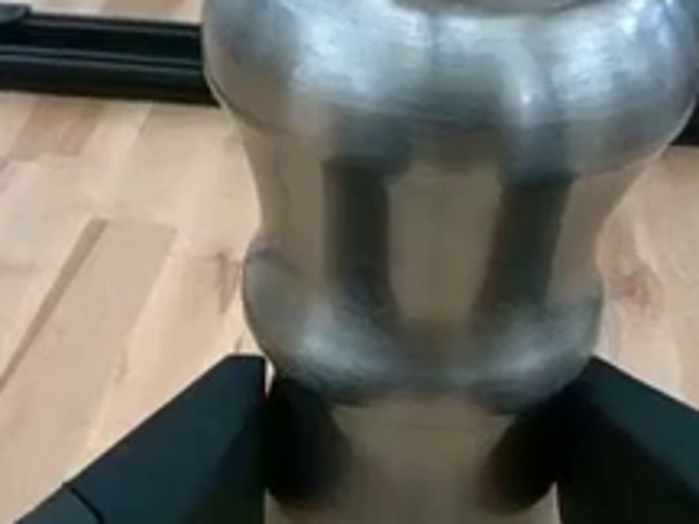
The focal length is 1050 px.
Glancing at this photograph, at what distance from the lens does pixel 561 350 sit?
8.6 cm

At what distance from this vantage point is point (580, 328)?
0.088 meters

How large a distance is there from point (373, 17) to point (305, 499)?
0.045m

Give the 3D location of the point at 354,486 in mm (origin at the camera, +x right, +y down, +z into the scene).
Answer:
(0, 19, 91)

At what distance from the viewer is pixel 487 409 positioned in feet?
0.278

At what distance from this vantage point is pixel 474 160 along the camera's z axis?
0.233ft

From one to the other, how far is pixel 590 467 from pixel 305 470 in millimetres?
25

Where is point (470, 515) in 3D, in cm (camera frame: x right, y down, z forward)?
(1.0, 2.2, 9.1)

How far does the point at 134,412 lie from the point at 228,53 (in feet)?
1.093

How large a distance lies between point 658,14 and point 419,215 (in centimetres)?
2.2

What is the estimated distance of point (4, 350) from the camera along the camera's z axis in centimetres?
42.0

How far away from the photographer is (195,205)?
1.705ft

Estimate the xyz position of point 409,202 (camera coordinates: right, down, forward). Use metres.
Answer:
(0.004, -0.004, 0.074)

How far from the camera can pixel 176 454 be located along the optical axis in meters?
0.080

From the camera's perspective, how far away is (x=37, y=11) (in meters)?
0.688

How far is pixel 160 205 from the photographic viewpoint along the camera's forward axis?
0.518 m
